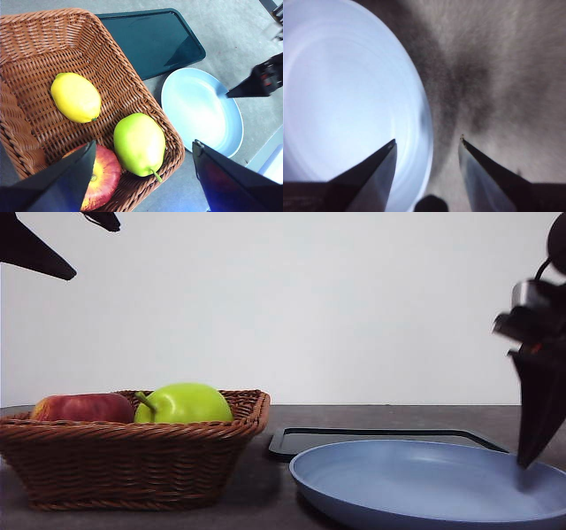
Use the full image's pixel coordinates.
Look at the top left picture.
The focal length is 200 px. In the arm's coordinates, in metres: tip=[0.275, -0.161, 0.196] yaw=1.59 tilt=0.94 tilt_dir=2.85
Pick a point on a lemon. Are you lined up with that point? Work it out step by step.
Lemon: at (76, 97)
Where the gripper would land if it went straight down: (94, 186)
Error right in the image ≈ -0.047 m
Error up in the image ≈ 0.100 m
Image right, in the arm's axes = (cos(yaw), sin(yaw)) = (cos(1.59), sin(1.59)) = (-0.019, 1.000)
Image up, in the arm's axes = (-sin(yaw), cos(yaw)) = (-1.000, -0.019)
Move = error right · image right + error up · image up = -0.047 · (-0.019, 1.000) + 0.100 · (-1.000, -0.019) = (-0.099, -0.049) m
New position = tip + move = (0.275, -0.161) + (-0.099, -0.049) = (0.176, -0.210) m
Distance to move = √((-0.099)² + (-0.049)²) = 0.110 m
Lined up (within 0.02 m)? 0.110 ≥ 0.02, so no
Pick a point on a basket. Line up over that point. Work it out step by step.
Basket: at (115, 66)
Where the gripper would land if it went straight down: (94, 186)
Error right in the image ≈ 0.003 m
Error up in the image ≈ 0.180 m
Image right, in the arm's axes = (cos(yaw), sin(yaw)) = (cos(1.59), sin(1.59)) = (-0.019, 1.000)
Image up, in the arm's axes = (-sin(yaw), cos(yaw)) = (-1.000, -0.019)
Move = error right · image right + error up · image up = 0.003 · (-0.019, 1.000) + 0.180 · (-1.000, -0.019) = (-0.180, 0.000) m
New position = tip + move = (0.275, -0.161) + (-0.180, 0.000) = (0.095, -0.161) m
Distance to move = √((-0.180)² + 0.000²) = 0.180 m
Lined up before moving (within 0.02 m)? 0.180 ≥ 0.02, so no
